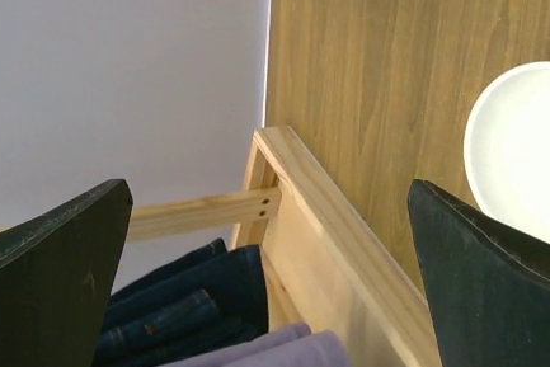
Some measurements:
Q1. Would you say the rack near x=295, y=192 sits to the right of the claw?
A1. Yes.

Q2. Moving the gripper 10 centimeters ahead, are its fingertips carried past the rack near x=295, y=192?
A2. No.

